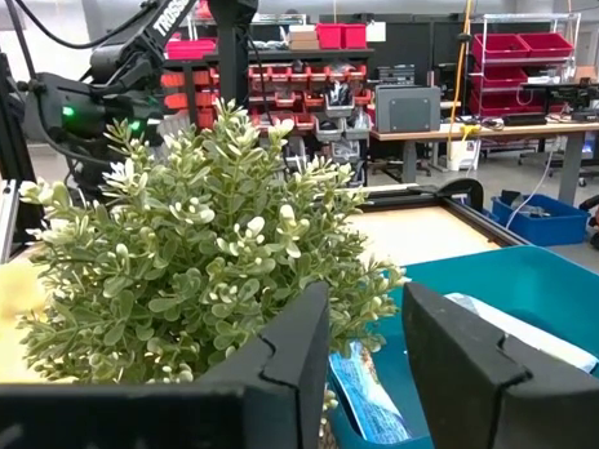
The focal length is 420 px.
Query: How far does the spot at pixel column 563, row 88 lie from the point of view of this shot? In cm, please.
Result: 273.0 cm
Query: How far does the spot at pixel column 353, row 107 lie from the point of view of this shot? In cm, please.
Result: 209.0 cm
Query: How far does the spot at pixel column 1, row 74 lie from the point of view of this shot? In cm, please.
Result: 62.8 cm
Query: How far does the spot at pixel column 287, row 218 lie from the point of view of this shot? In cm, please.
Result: 16.8 cm
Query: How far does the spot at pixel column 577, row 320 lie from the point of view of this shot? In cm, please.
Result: 35.8 cm
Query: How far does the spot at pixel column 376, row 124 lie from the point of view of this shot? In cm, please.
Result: 205.9 cm
